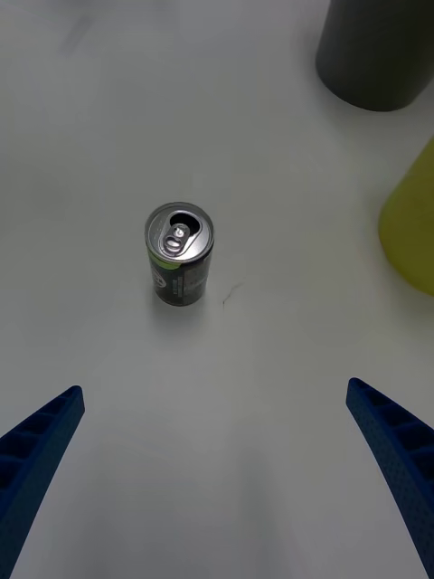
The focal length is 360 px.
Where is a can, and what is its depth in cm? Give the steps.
Position in the image: (180, 246)
Opposite edges: (148, 253), (211, 253)
Span in the image = 211 - 148 = 63 px
Actual span ≈ 4.5 cm
Depth = focal length * actual span / span in the image = 360 * 4.5 / 63 = 25.7 cm
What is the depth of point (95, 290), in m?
0.337
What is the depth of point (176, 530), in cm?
27.4
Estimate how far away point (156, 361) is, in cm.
32.0
